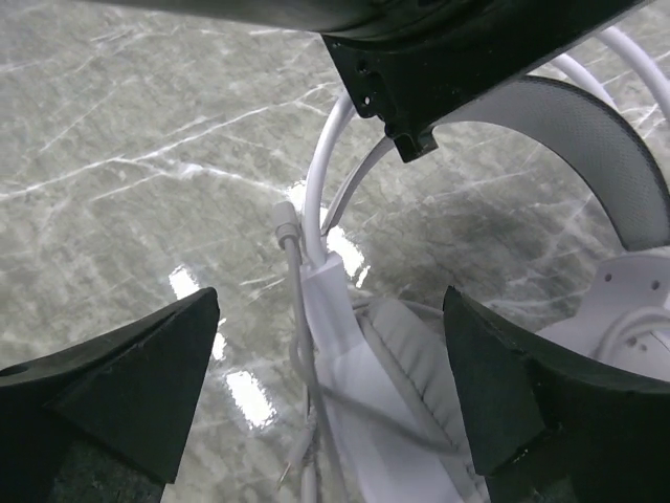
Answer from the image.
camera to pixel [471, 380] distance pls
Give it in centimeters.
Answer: ~11.7 cm.
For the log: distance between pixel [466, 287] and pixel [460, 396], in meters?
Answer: ~0.132 m.
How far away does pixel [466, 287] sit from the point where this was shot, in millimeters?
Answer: ~254 mm.
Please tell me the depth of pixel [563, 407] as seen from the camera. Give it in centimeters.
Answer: ~6.8 cm.
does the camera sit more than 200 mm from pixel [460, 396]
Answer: No.
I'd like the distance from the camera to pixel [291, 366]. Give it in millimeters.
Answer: ~253 mm.
